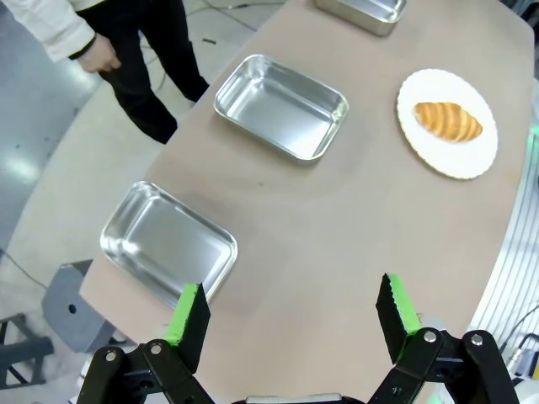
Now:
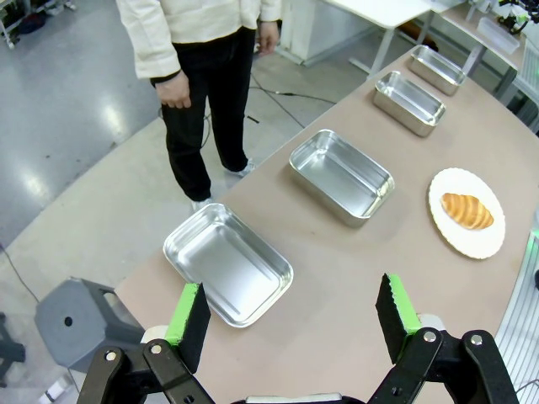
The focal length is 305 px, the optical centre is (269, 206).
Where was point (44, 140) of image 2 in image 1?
[10, 132]
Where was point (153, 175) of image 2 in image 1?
[121, 129]
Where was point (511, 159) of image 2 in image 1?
[496, 50]
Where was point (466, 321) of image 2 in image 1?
[458, 254]
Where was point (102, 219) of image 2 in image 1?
[83, 189]
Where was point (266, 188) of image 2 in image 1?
[199, 142]
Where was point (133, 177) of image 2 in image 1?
[102, 137]
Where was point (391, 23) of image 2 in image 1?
out of view
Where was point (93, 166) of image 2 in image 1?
[61, 139]
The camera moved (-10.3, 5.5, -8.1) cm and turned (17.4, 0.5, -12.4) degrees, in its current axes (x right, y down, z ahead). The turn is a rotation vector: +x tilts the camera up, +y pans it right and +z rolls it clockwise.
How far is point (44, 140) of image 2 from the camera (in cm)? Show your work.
Same point in image 1: (10, 132)
Lens distortion: too large to triangulate
Depth by eye ≈ 171.6 cm
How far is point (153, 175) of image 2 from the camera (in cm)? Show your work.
Same point in image 1: (121, 129)
Lens distortion: too large to triangulate
Depth by eye ≈ 164.3 cm
